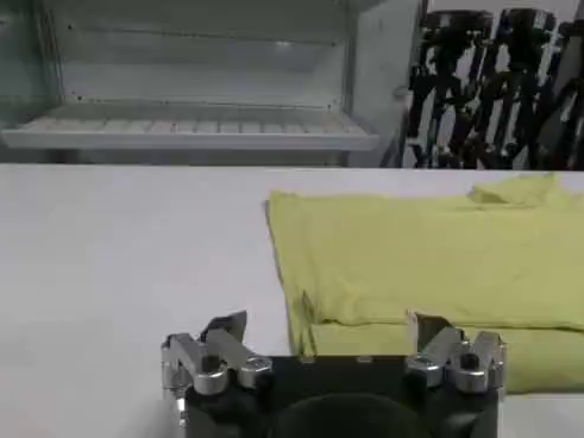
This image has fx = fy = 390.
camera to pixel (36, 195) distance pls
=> Depth: 44.8 cm.
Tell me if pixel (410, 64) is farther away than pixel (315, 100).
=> No.
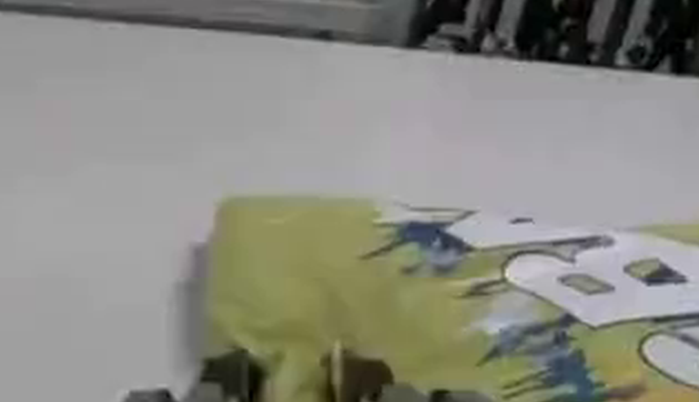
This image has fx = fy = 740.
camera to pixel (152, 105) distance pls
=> Depth: 43.2 cm.
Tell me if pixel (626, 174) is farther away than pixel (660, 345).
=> Yes.
